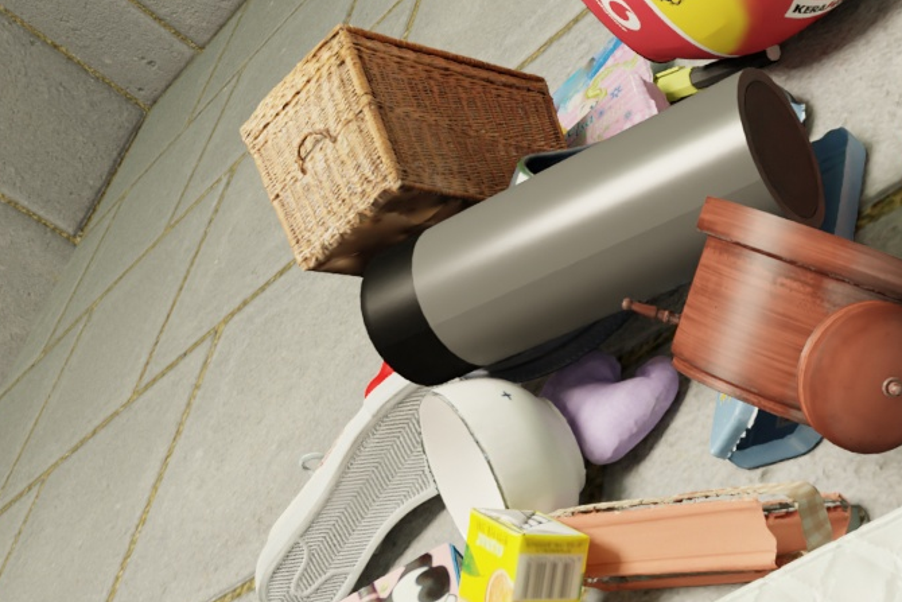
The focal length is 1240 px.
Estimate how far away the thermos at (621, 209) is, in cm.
63.8
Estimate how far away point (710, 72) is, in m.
0.848
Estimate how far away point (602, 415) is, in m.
0.699
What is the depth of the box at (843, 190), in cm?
64.1
